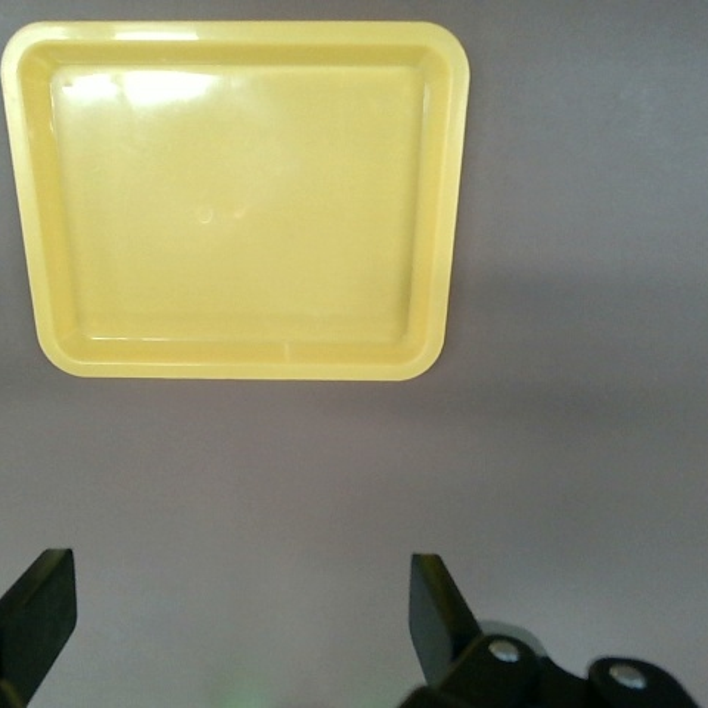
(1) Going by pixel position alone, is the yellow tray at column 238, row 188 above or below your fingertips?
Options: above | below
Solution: above
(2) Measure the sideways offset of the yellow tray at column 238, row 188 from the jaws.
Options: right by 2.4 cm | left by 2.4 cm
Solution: left by 2.4 cm
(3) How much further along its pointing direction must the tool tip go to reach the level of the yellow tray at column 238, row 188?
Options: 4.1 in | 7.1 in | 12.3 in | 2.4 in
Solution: 12.3 in
